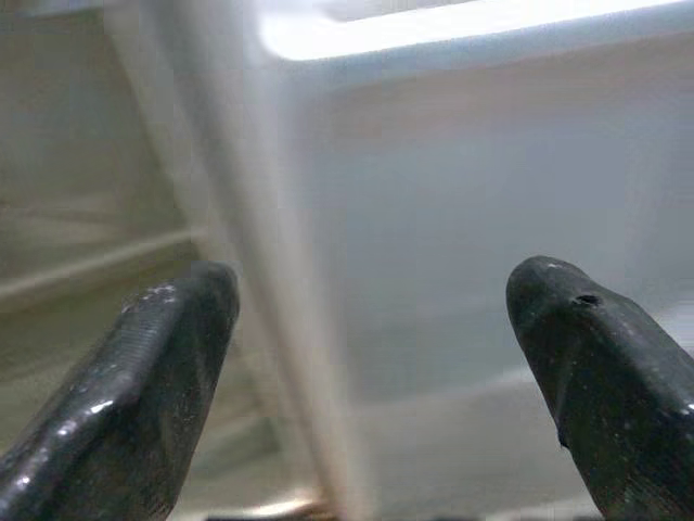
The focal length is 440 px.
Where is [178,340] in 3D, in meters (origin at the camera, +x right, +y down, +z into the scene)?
(-0.027, 0.012, 0.069)

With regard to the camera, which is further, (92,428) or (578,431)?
(578,431)

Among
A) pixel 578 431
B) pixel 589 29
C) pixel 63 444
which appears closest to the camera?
pixel 63 444

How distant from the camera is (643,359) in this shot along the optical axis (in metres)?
0.061

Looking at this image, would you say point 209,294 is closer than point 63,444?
No

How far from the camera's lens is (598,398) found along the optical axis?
69 mm

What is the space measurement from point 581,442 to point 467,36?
5.54 inches

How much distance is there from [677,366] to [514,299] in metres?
0.039

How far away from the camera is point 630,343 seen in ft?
0.207

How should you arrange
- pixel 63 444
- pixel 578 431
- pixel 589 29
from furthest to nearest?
1. pixel 589 29
2. pixel 578 431
3. pixel 63 444

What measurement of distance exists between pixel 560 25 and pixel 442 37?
0.044 metres

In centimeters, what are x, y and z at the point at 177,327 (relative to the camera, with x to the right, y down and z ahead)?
(-2.7, 1.0, 6.9)

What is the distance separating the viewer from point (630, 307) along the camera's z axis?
71 mm

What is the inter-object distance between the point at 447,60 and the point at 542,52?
39 mm

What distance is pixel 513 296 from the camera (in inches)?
3.84

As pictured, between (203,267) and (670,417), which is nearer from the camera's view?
(670,417)

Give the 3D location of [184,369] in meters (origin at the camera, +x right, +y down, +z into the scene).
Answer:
(-0.027, 0.017, 0.071)

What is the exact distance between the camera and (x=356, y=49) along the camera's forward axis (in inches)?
6.10

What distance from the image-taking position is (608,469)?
6.8 centimetres

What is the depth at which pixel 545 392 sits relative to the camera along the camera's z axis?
0.087m

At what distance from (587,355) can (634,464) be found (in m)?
0.016

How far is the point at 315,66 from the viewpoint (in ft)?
0.521
